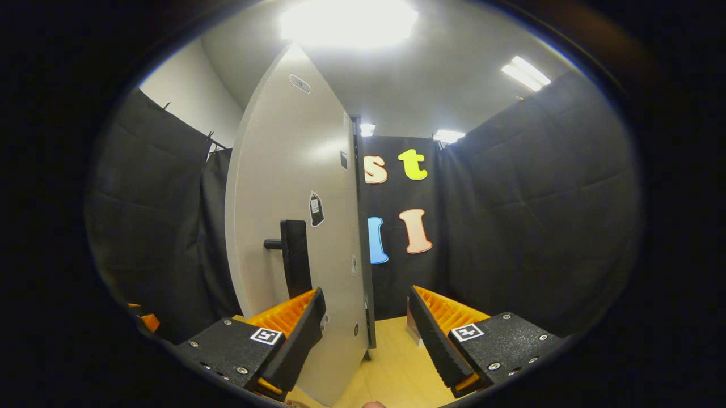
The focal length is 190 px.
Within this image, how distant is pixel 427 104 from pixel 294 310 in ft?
8.919

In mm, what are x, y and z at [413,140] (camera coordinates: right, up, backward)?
(369, 575, -1235)

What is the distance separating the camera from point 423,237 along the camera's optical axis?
1.002 metres

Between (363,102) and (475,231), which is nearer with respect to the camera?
(475,231)

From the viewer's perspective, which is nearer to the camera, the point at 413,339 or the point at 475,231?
the point at 413,339

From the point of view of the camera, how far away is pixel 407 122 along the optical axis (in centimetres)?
242.0

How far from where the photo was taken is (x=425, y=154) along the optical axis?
119.9cm

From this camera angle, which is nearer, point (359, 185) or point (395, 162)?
point (359, 185)

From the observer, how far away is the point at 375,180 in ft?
3.556

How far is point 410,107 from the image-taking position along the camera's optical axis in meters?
2.101

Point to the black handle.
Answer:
(295, 255)

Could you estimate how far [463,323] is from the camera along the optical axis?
7.7cm

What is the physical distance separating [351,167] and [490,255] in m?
0.866

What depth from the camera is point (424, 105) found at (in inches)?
79.91

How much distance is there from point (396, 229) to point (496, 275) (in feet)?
2.098

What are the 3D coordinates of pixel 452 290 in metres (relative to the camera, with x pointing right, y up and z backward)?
(0.528, -0.561, -0.886)

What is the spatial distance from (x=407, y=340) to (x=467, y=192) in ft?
3.141

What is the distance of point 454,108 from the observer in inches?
78.86
